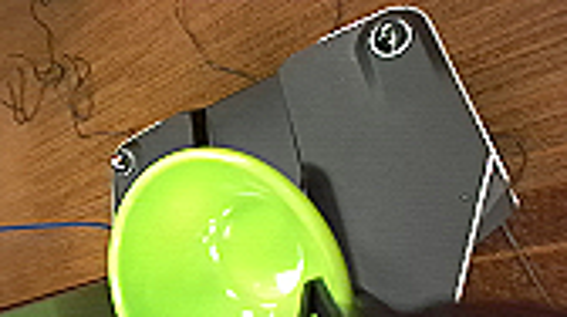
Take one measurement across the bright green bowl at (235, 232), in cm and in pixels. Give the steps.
Actual span: about 9.7 cm
Edge pixels: (113, 232), (329, 232)
Span in the image = 329 - 113 = 216 px
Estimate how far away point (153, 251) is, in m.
0.144
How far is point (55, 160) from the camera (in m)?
1.119
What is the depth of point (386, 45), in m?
0.427
